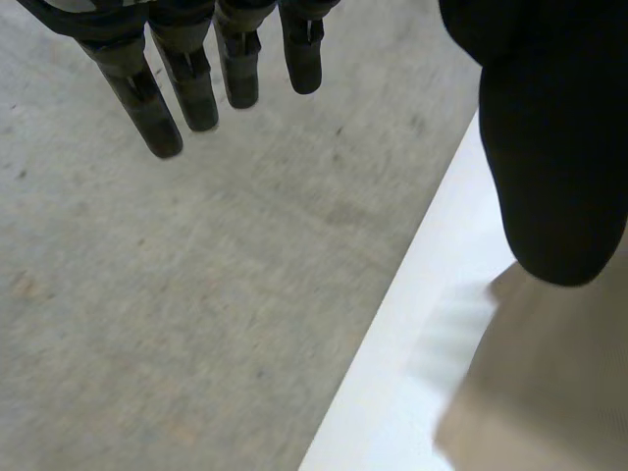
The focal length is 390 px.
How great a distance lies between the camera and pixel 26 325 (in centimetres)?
46.2

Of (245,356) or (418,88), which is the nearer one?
(245,356)

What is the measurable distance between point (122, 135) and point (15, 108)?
136mm

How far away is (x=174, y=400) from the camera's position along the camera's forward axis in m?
0.475

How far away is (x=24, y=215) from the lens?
1.570ft

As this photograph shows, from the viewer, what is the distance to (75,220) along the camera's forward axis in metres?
0.487

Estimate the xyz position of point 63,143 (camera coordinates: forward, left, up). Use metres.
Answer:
(0.497, 0.328, 0.124)

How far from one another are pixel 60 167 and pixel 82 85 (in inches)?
4.56

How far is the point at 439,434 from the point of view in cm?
24.5

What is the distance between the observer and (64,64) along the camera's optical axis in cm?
51.2

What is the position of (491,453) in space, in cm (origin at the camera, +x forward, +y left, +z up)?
(19.6, -9.0, -11.1)

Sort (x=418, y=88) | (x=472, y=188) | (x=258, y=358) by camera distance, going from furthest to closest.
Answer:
(x=418, y=88), (x=258, y=358), (x=472, y=188)

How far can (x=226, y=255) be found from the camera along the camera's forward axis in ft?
1.669

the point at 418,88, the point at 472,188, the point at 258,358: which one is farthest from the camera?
the point at 418,88

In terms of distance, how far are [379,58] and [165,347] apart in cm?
51.0

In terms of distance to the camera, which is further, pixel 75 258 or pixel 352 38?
pixel 352 38

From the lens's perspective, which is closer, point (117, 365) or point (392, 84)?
point (117, 365)

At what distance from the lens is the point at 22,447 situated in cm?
44.4

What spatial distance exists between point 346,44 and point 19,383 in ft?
2.047

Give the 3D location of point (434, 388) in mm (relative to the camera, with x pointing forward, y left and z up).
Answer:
(281, -87, -109)

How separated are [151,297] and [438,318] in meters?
0.350

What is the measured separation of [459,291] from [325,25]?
459mm

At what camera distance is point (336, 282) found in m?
0.525
